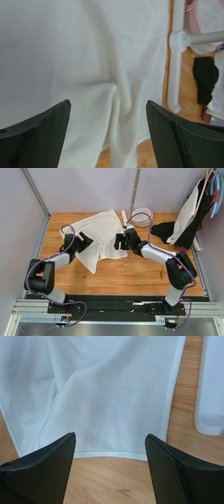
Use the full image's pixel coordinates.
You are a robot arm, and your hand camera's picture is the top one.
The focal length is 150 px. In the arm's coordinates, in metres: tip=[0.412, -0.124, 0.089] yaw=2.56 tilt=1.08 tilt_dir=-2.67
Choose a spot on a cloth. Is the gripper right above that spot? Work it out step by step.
Cloth: at (45, 52)
Where the gripper would land: (67, 98)
Gap right in the picture: about -0.033 m
Gap up in the picture: about 0.059 m
Picture right, in the arm's axes = (cos(yaw), sin(yaw)) = (cos(2.56), sin(2.56)) = (-0.836, 0.549)
Picture up, in the arm's axes = (-sin(yaw), cos(yaw)) = (-0.549, -0.836)
Move = gap right * picture right + gap up * picture up = -0.033 * (-0.836, 0.549) + 0.059 * (-0.549, -0.836) = (-0.005, -0.067) m
Goal = tip + move = (0.412, -0.124) + (-0.005, -0.067) = (0.407, -0.191) m
Length of the move = sqrt((-0.005)^2 + (-0.067)^2) = 0.067 m
Lined up (within 0.02 m)? 0.067 >= 0.02, so no
